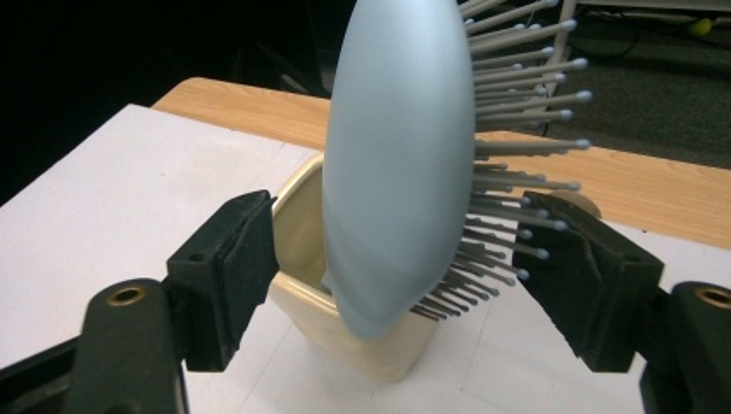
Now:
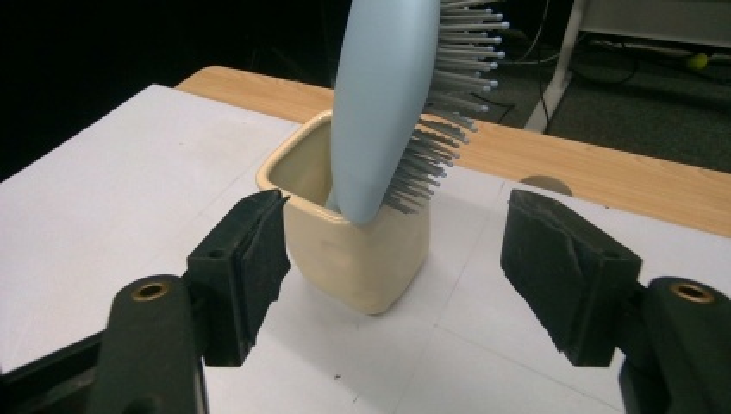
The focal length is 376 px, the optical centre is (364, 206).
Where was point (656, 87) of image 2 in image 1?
[658, 57]
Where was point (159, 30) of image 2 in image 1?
[137, 35]
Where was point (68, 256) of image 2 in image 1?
[44, 317]
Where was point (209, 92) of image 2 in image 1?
[190, 109]
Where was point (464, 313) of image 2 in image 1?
[493, 372]
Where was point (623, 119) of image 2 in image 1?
[626, 94]
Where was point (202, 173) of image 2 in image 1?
[187, 209]
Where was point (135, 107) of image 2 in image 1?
[111, 133]
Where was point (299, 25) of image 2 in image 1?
[283, 17]
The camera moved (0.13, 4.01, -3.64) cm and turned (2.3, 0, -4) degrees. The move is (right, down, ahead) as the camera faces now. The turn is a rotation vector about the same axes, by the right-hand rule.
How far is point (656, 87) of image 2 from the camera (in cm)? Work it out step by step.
Same point in image 1: (658, 57)
Lens distortion: small
Corrected for the turn = (658, 57) rotated by (-2.3, 0, 4) degrees = (663, 95)
Disparity in y = 95 - 87 = 8 px, too small to triangulate
Depth by eye ≈ 146.6 cm
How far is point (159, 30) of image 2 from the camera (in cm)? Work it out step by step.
Same point in image 1: (137, 35)
Lens distortion: small
Corrected for the turn = (137, 35) rotated by (-2.3, 0, 4) degrees = (153, 38)
Disparity in y = 38 - 30 = 8 px, too small to triangulate
Depth by eye ≈ 120.1 cm
